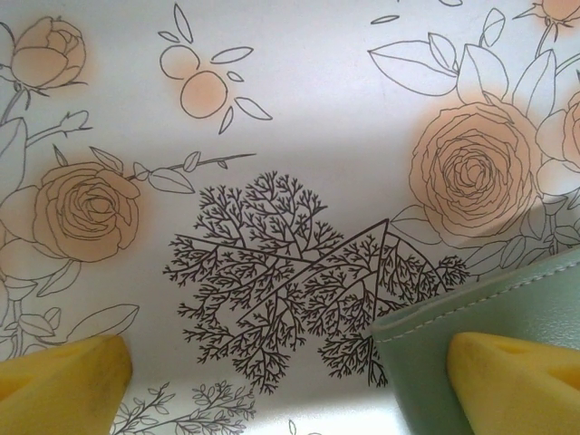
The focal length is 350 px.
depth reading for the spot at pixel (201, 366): 9.7 centimetres
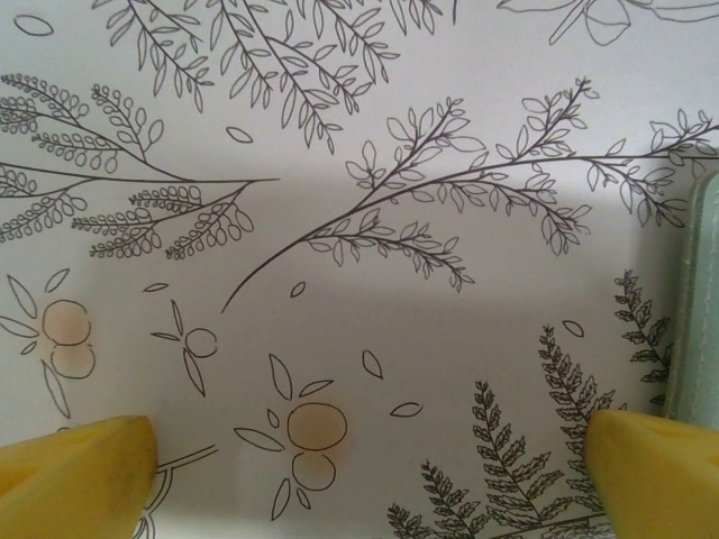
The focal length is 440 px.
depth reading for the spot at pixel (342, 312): 9.2 centimetres
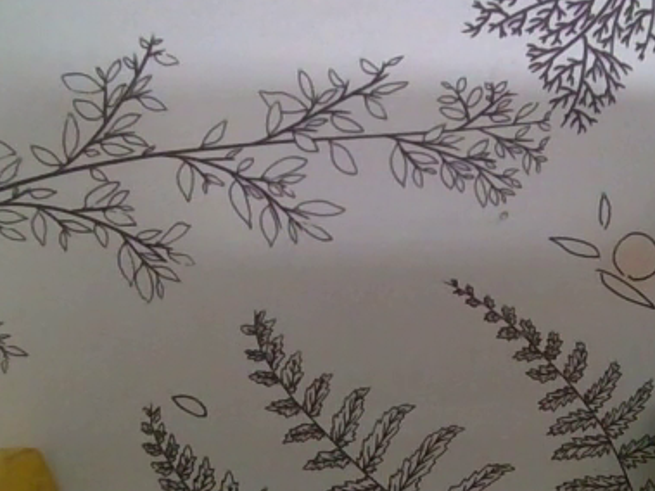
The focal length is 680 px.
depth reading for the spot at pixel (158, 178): 9.4 centimetres
